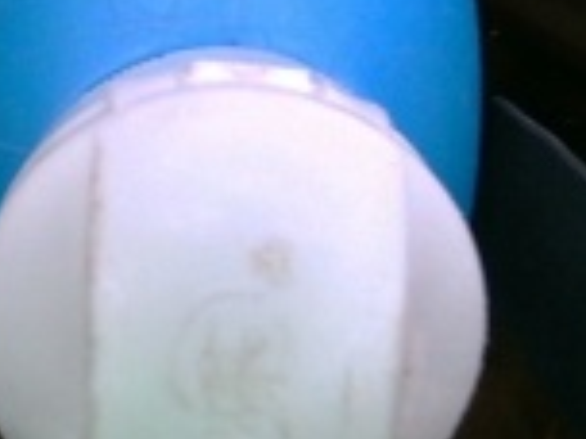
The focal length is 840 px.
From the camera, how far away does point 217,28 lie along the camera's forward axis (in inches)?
2.74

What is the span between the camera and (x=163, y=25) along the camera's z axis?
6.9 centimetres

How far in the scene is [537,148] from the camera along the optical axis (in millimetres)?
95

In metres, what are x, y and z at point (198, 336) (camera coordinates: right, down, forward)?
(-0.006, 0.007, 0.054)

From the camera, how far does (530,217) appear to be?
0.319ft

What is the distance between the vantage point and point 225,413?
0.06 metres

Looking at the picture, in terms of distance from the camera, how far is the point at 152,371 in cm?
5.4

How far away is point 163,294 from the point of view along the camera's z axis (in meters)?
0.05

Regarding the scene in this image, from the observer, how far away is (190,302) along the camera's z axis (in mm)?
54

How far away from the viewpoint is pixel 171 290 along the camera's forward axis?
54 millimetres
